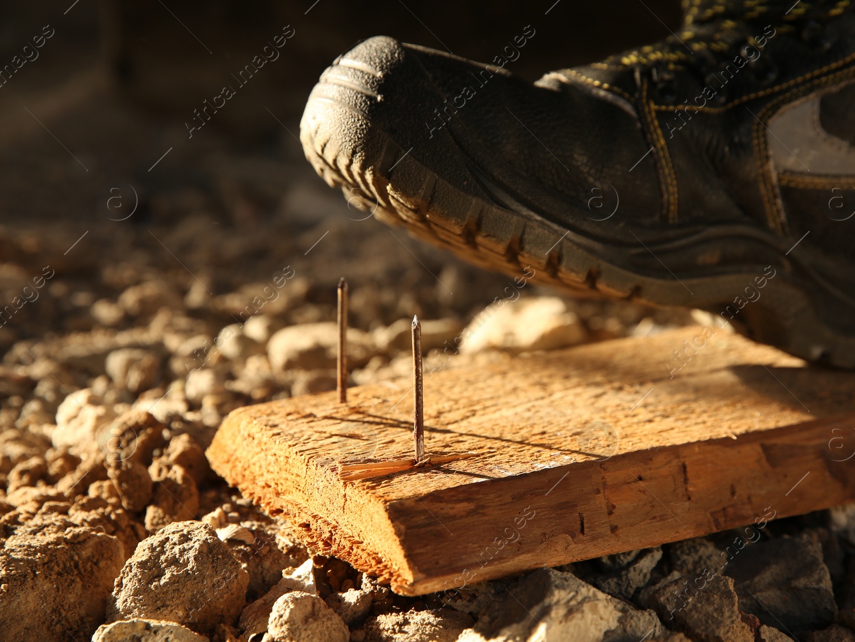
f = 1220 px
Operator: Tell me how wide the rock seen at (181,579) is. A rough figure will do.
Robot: 2 inches
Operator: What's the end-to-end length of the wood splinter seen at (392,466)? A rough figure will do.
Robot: 2 inches
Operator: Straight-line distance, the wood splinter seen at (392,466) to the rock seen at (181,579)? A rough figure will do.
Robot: 4 inches
